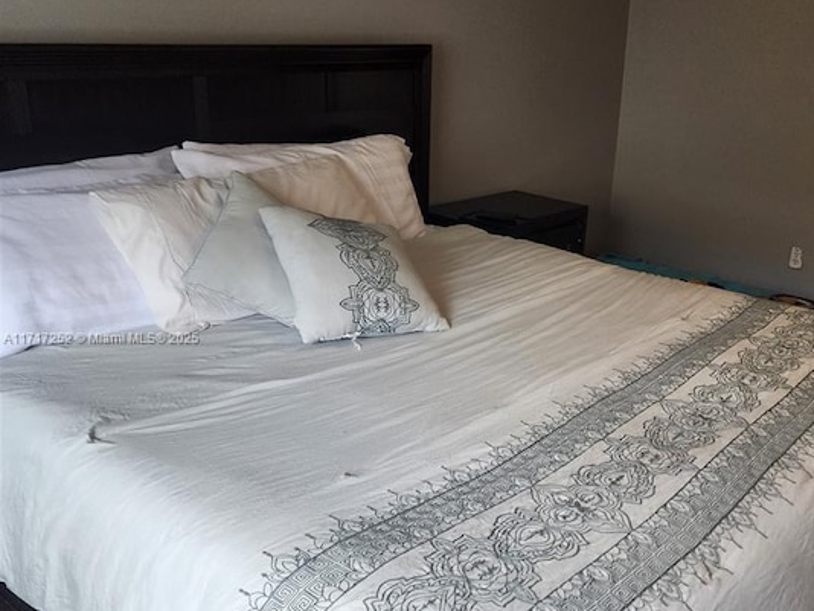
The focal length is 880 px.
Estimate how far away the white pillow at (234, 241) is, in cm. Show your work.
Edges: (236, 173), (260, 317)
Real size ≈ 36.0 cm
Size in pixels = √((260 − 236)² + (317 − 173)²) = 146 px
Depth = focal length × real size / size in pixels = 880 × 36.0 / 146 = 217.0 cm
